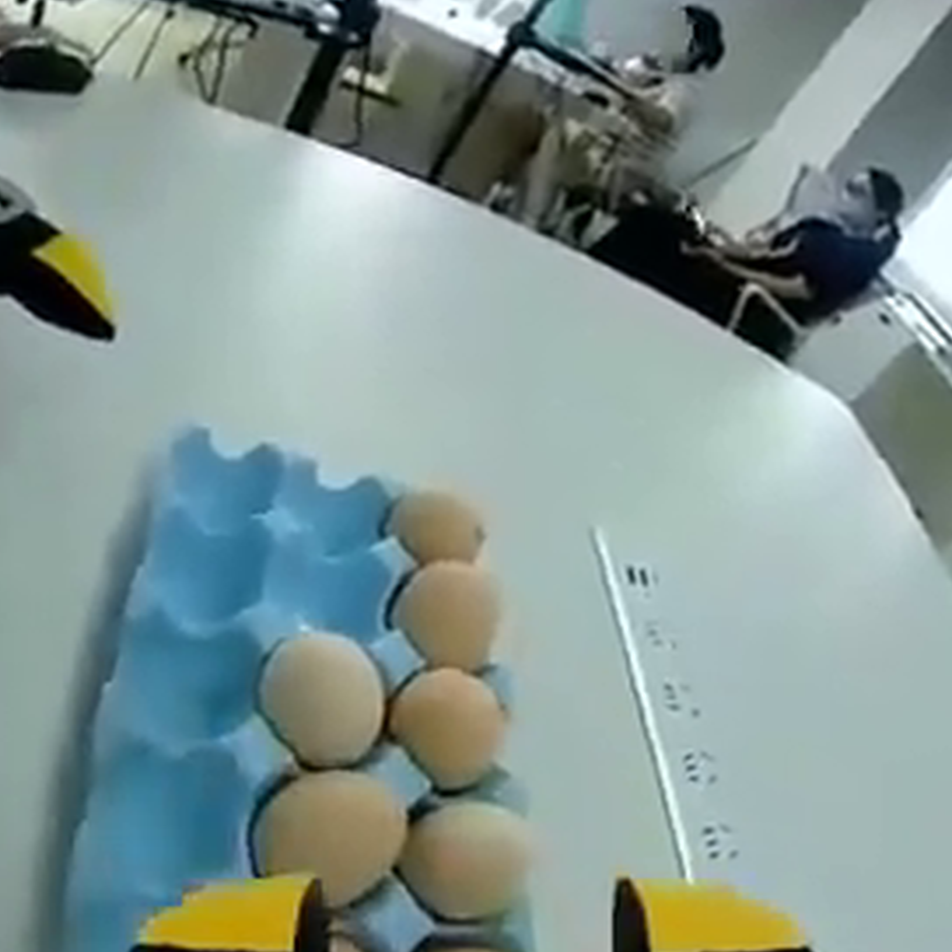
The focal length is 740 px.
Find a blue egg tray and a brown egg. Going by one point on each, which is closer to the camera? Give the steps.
Blue egg tray: at (264, 551), depth: about 26.9 cm
Brown egg: at (449, 722), depth: about 24.3 cm
Compare the depths: 24.3 < 26.9
Closer: brown egg
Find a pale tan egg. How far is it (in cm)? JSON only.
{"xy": [467, 862], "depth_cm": 21.4}
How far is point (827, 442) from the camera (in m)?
0.840
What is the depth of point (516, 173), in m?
2.196
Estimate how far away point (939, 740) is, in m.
0.524
